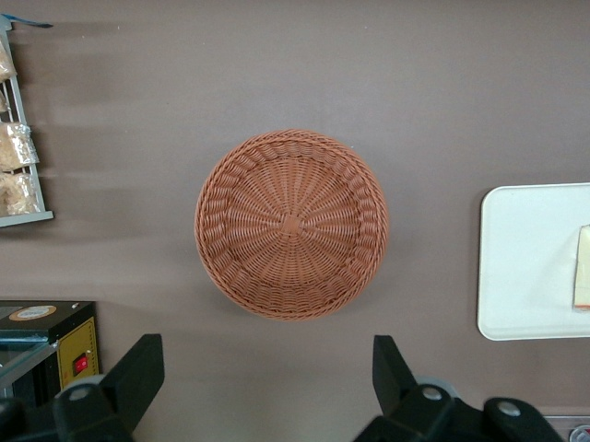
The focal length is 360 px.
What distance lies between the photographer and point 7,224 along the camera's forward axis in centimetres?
50.4

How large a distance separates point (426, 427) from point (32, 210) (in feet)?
2.151

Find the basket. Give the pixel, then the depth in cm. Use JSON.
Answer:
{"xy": [290, 224], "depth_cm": 58.1}

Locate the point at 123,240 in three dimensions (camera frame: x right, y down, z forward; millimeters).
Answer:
(-295, 25, 606)

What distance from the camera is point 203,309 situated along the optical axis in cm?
62.2

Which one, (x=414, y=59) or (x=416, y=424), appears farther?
(x=414, y=59)

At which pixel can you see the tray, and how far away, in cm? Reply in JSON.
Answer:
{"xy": [525, 268], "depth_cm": 60.1}

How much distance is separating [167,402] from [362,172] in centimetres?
53.7

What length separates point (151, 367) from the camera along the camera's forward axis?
0.450 ft

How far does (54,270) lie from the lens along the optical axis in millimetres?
616

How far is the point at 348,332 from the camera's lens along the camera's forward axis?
2.049 ft

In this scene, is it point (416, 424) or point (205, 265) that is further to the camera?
point (205, 265)

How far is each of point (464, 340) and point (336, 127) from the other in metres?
0.428

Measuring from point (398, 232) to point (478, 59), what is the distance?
298 mm

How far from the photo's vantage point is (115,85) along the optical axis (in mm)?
569

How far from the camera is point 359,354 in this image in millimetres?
630

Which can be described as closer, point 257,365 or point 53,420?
point 53,420

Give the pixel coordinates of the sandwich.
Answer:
[583, 268]

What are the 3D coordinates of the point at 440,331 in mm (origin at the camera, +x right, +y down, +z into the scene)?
(249, 184, 622)

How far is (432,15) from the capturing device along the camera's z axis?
54.7cm
